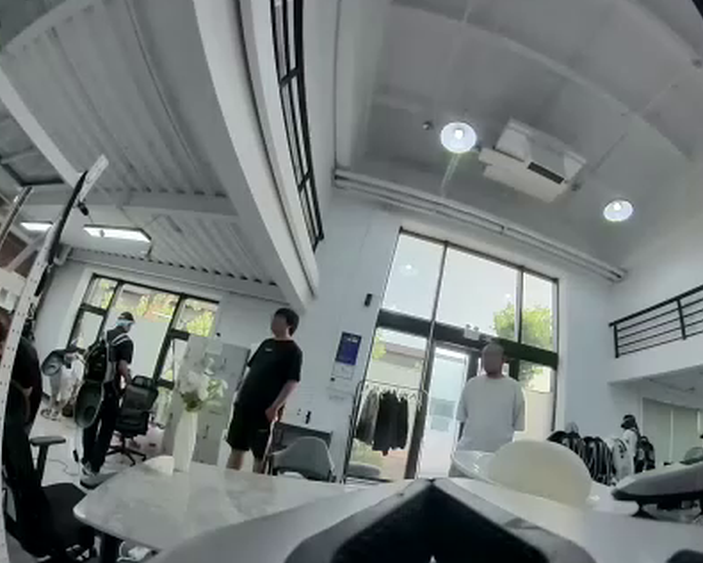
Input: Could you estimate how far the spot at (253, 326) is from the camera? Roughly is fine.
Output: 4.1 m
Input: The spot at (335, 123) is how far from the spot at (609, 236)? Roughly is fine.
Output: 5.9 m
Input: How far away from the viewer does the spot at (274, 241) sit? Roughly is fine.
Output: 2.7 m
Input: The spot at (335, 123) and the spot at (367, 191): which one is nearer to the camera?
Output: the spot at (335, 123)
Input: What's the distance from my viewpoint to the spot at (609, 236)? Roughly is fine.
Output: 4.3 m
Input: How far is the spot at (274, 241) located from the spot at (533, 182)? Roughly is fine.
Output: 4.1 m
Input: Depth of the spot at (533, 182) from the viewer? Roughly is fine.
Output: 3.9 m
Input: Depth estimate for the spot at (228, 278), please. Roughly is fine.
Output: 4.4 m
